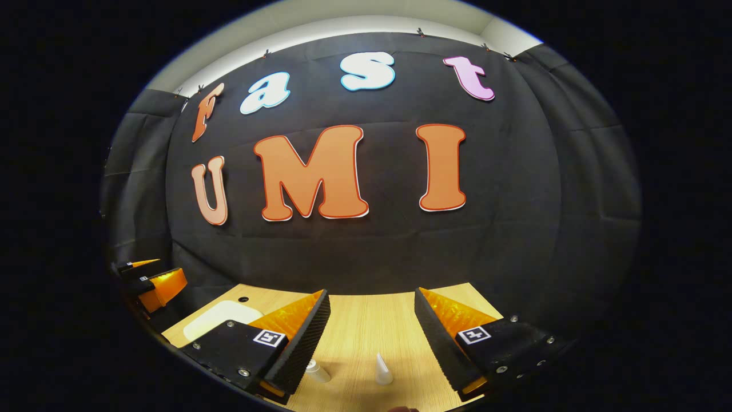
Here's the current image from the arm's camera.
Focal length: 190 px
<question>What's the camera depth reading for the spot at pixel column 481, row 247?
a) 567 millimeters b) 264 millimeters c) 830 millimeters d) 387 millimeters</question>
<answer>a)</answer>
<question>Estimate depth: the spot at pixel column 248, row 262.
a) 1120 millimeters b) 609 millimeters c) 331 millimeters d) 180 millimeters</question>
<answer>b)</answer>
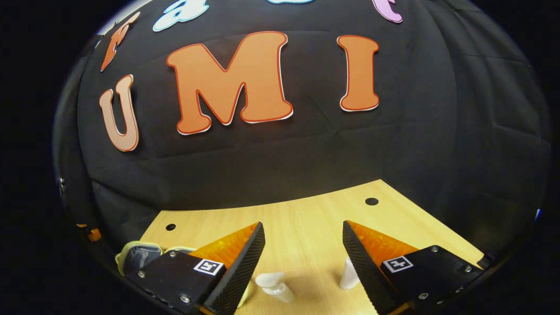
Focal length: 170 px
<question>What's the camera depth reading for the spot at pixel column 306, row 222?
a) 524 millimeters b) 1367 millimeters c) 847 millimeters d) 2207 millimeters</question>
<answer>a)</answer>
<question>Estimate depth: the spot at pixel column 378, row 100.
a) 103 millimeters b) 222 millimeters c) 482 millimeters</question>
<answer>c)</answer>
